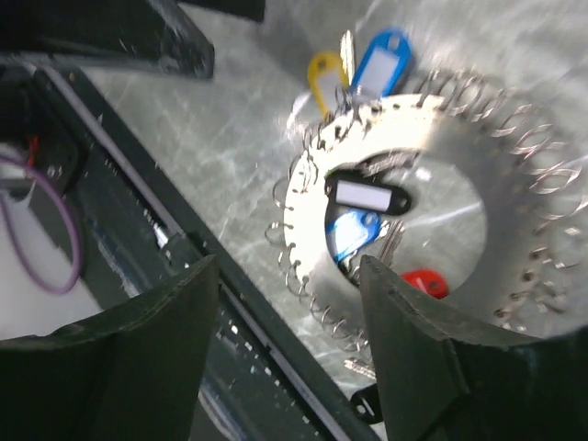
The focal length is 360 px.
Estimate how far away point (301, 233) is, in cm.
22.6
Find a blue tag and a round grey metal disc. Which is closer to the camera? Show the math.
Blue tag: at (354, 230), depth: about 21.4 cm
Round grey metal disc: at (505, 270), depth: about 18.1 cm
Comparison: 18.1 < 21.4
Answer: round grey metal disc
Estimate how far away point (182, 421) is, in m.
0.106
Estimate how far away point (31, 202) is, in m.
0.383
